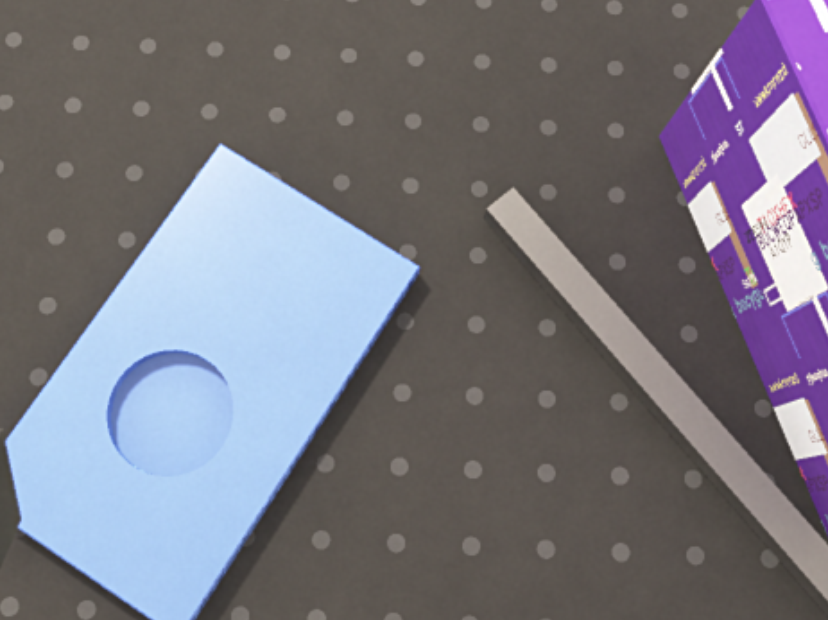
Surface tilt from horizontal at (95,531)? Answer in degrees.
About 0 deg.
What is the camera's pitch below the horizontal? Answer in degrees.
About 78 deg.
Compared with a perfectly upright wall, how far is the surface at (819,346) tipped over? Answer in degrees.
About 0 deg.
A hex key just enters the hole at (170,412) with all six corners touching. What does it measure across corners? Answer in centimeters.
About 3 centimetres.
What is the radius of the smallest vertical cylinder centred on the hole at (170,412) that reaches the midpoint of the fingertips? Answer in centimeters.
About 7 centimetres.
